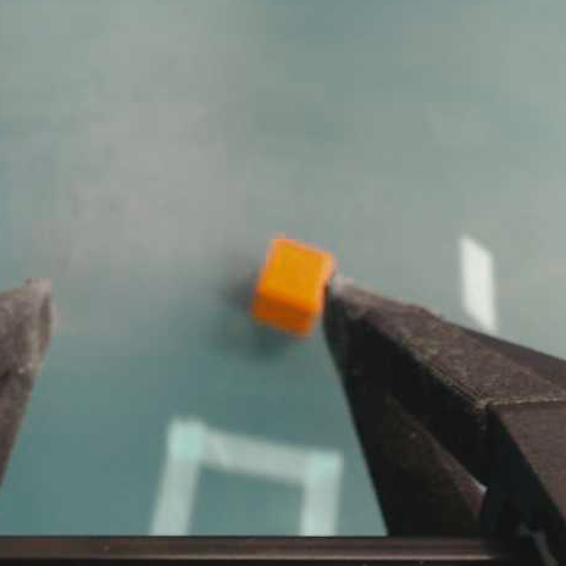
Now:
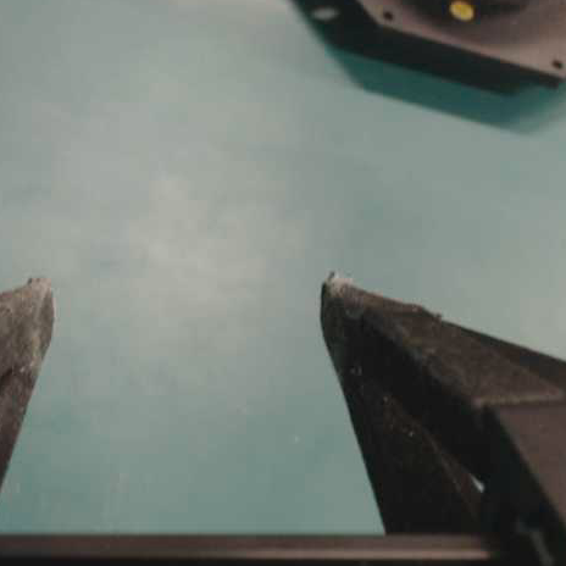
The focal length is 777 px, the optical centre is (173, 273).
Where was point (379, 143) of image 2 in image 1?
out of view
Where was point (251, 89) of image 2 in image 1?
out of view
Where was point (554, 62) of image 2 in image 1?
out of view
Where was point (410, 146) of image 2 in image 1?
out of view
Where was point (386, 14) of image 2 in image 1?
out of view
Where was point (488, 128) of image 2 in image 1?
out of view
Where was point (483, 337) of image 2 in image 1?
on the gripper
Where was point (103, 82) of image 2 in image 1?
out of view
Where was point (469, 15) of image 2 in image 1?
out of view
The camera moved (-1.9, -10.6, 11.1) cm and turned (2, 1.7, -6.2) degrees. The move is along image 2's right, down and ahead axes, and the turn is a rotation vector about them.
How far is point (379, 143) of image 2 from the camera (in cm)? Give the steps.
Same point in image 1: out of view, so can't triangulate
Depth by eye ≈ 33.8 cm
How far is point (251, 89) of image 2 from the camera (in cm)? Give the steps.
Same point in image 1: out of view, so can't triangulate
Depth by eye ≈ 34.4 cm
